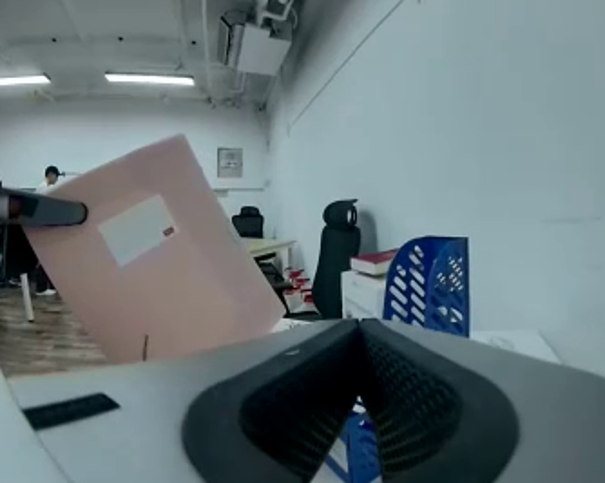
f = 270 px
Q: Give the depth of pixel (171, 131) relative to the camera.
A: 4.683 m, roughly.
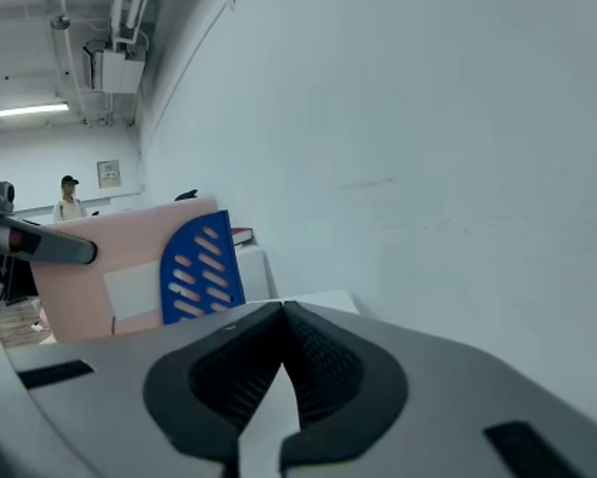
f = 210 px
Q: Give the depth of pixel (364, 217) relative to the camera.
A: 0.583 m, roughly.
